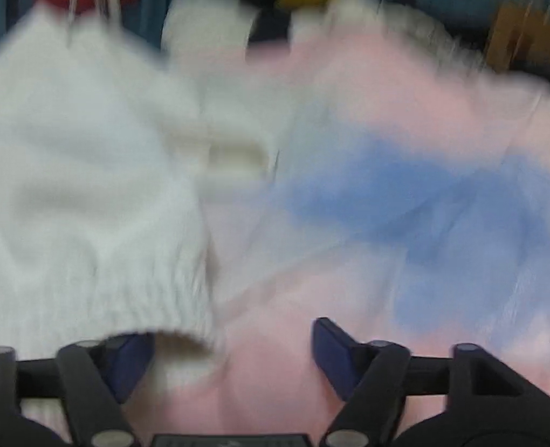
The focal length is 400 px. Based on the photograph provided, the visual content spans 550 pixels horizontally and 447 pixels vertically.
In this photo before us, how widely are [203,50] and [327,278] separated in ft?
2.946

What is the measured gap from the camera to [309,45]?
1.685 feet

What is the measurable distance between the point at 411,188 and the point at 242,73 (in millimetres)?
279

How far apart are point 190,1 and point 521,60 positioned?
100.6 cm

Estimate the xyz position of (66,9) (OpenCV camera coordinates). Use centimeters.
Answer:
(-72.5, -78.0, 114.9)

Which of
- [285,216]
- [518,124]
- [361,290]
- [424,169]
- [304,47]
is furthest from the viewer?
[304,47]

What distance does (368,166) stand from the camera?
0.987 feet

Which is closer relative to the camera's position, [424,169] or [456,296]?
[456,296]

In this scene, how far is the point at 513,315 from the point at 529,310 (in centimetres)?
1.6

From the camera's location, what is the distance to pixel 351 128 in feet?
1.115

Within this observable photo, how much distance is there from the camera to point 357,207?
26.5cm

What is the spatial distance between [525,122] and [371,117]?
8.97 inches

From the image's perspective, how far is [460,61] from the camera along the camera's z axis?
3.350 ft

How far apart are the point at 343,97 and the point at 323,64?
0.300 ft

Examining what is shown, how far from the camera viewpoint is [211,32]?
98.6cm

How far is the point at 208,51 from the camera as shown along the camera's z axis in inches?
37.29

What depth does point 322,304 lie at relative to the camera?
19.8cm

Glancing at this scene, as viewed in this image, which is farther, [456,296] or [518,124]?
[518,124]

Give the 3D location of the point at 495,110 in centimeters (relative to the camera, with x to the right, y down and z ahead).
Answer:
(26.6, -13.4, 41.3)

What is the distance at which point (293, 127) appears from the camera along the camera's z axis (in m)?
0.357

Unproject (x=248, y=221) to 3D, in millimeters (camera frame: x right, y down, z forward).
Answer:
(-17, -1, 253)

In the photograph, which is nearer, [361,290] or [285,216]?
[361,290]

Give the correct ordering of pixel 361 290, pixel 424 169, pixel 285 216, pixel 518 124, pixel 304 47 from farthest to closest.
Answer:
pixel 304 47
pixel 518 124
pixel 424 169
pixel 285 216
pixel 361 290
